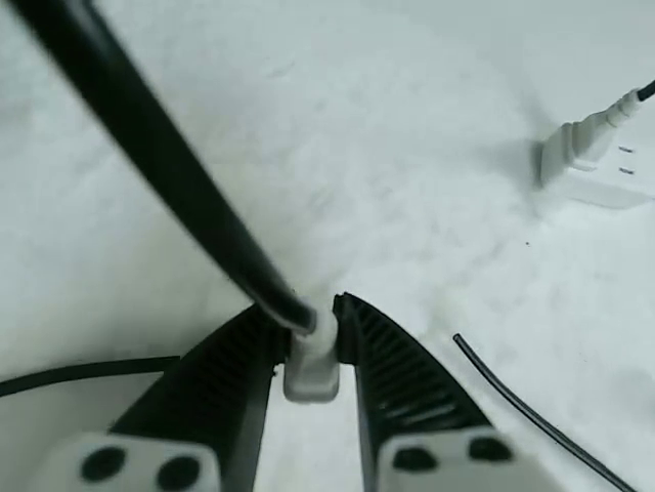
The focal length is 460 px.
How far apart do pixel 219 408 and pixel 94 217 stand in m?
0.146

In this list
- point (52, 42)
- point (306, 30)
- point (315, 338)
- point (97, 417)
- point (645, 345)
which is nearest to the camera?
point (52, 42)

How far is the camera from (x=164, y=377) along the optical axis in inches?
3.75

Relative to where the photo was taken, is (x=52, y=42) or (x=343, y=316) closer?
(x=52, y=42)

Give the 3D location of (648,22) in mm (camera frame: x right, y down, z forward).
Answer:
(197, -131, 278)

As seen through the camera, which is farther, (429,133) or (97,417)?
(429,133)

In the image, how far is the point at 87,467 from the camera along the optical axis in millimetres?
70

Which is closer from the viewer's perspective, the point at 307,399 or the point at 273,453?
the point at 307,399

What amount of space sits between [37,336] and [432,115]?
20.4 centimetres

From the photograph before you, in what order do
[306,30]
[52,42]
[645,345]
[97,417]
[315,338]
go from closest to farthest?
[52,42] → [315,338] → [97,417] → [645,345] → [306,30]

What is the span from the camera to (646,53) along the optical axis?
0.879 ft

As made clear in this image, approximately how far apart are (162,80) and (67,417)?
0.159m

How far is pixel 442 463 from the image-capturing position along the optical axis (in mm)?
73

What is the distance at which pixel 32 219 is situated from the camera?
0.200m

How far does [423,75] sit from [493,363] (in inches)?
5.89

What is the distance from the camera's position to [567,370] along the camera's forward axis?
19.8 cm

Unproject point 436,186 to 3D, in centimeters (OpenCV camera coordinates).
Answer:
(5.5, -2.6, 22.4)

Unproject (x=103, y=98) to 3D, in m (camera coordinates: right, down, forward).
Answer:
(-0.023, -0.015, 0.048)

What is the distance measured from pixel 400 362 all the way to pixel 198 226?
0.060m

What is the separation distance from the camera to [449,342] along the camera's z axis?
198 millimetres

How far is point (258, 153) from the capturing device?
0.731 ft

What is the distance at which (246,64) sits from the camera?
0.242m

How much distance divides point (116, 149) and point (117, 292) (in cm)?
6.9
